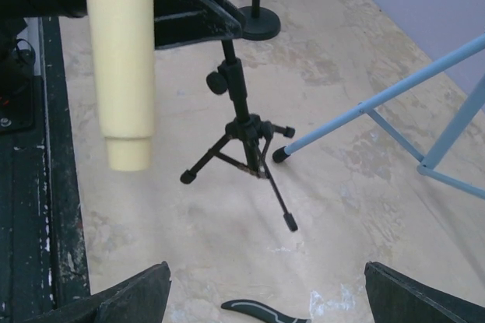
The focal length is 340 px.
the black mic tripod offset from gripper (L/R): 2.1 centimetres to the left.
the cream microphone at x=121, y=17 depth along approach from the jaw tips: 10.3 centimetres.
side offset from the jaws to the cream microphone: 7.4 centimetres to the left.
